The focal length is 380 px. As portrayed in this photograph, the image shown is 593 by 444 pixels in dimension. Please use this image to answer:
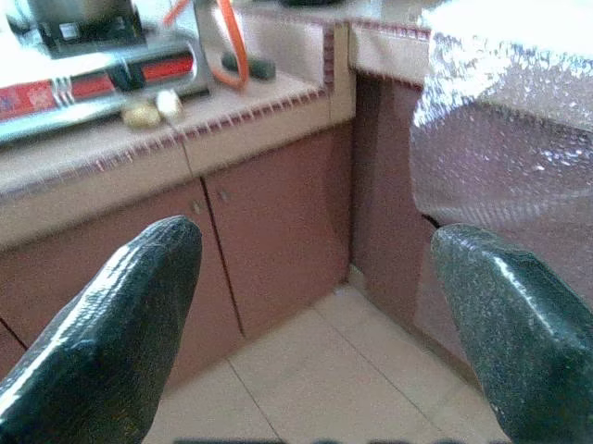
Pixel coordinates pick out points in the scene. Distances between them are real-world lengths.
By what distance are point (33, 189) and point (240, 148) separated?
0.30m

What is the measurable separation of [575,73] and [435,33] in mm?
188

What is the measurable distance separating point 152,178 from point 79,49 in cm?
27.7

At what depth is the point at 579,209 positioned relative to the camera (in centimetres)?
45.3

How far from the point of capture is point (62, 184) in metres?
0.49

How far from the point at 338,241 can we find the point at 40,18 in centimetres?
79.1

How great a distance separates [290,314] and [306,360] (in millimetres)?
142

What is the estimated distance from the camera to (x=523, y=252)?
0.08 meters

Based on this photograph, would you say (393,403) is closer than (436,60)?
No

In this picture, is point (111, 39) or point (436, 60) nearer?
point (436, 60)

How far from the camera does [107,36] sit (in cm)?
67.0

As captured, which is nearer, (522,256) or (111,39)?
(522,256)

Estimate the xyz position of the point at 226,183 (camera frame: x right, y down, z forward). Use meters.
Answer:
(-0.134, -0.064, 0.713)

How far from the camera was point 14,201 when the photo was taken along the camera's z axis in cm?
46.7

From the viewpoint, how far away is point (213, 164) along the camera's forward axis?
62.1 cm

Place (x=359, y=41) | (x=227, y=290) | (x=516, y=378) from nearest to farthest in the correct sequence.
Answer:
(x=516, y=378)
(x=359, y=41)
(x=227, y=290)

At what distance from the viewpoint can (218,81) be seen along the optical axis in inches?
29.83

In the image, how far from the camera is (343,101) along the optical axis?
725 millimetres

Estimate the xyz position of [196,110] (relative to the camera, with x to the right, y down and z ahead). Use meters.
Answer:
(-0.171, -0.183, 0.640)

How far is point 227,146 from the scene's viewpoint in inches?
24.50

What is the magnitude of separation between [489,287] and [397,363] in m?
0.96

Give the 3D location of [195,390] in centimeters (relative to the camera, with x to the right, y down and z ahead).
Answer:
(-24.9, 42.6, 91.1)

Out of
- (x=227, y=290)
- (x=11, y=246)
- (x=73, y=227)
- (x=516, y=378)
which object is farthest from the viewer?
(x=227, y=290)
